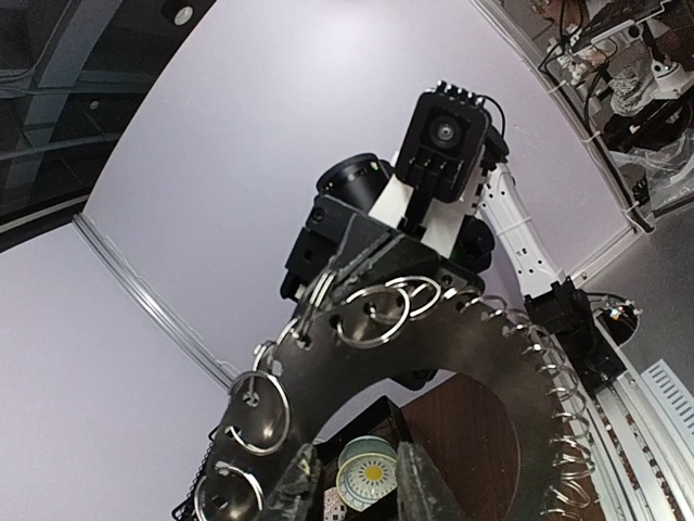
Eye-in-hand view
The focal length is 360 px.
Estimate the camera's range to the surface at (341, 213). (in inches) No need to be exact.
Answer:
7 inches.
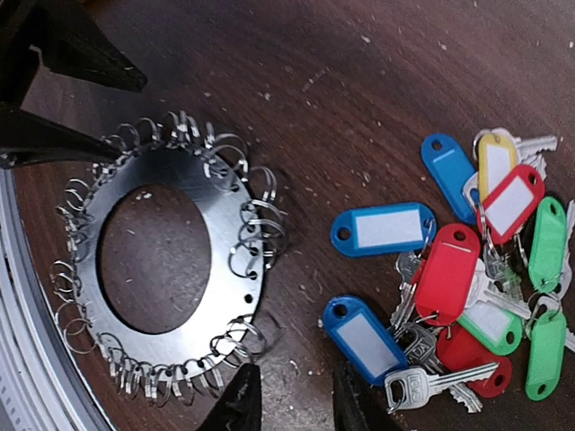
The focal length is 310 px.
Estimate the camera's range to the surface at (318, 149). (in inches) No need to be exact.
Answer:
6 inches.
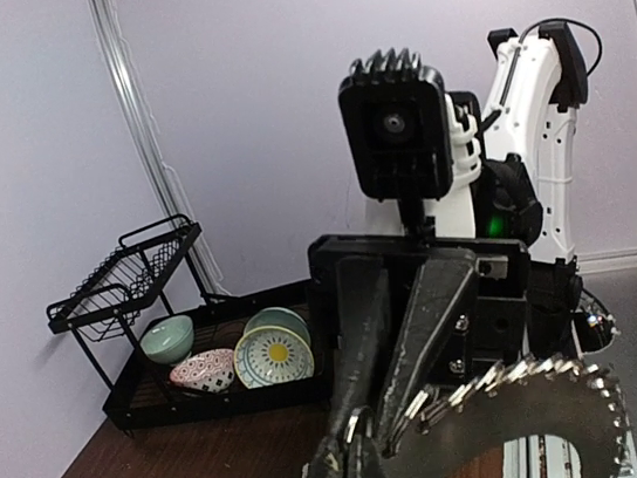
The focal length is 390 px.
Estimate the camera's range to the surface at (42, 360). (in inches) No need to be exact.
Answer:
22 inches.
